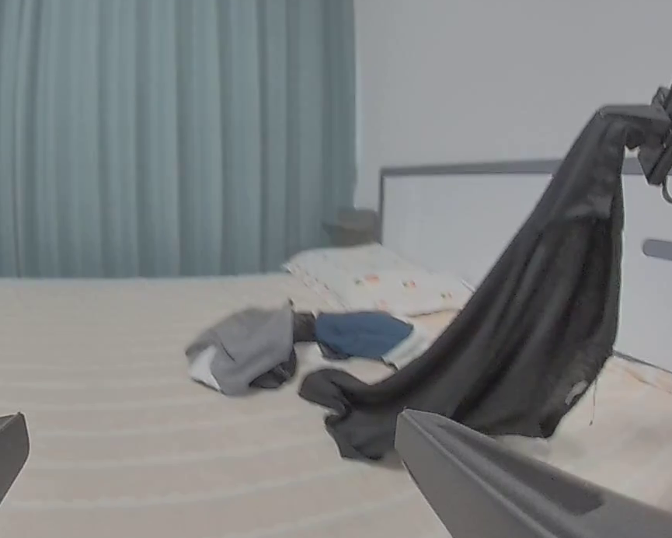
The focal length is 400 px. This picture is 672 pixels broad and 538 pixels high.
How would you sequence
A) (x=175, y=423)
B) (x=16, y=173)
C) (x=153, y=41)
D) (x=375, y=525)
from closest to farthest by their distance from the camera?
(x=375, y=525), (x=175, y=423), (x=16, y=173), (x=153, y=41)

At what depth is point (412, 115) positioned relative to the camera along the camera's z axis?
1.62m

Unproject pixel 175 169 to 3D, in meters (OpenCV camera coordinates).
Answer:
(-0.723, -0.455, 1.702)

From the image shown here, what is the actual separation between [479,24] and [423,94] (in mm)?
372

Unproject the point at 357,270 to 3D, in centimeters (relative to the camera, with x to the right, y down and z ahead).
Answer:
(7.2, 0.6, 135.2)

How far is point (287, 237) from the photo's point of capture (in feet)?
6.66

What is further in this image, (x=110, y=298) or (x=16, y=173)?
(x=16, y=173)

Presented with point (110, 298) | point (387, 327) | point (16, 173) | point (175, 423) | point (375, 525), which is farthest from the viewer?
point (16, 173)

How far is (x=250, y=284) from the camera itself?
1510 millimetres

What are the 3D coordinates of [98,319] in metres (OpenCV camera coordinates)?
(-0.640, 0.153, 0.974)

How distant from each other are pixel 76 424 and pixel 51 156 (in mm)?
1475

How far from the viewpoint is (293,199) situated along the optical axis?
200.1cm

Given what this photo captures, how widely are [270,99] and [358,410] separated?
1639 mm

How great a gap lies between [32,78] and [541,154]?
200.7 centimetres

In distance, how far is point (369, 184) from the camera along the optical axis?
1.98 metres

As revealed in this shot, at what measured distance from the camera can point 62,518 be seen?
1.150 feet

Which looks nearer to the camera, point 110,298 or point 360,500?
point 360,500

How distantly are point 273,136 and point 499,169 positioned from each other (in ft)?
3.61

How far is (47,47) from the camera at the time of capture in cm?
133.4

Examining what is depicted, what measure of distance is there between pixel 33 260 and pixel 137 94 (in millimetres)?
936

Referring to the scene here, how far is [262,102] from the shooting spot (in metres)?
1.83

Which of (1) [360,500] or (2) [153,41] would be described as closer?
(1) [360,500]

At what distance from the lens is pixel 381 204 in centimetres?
184.4
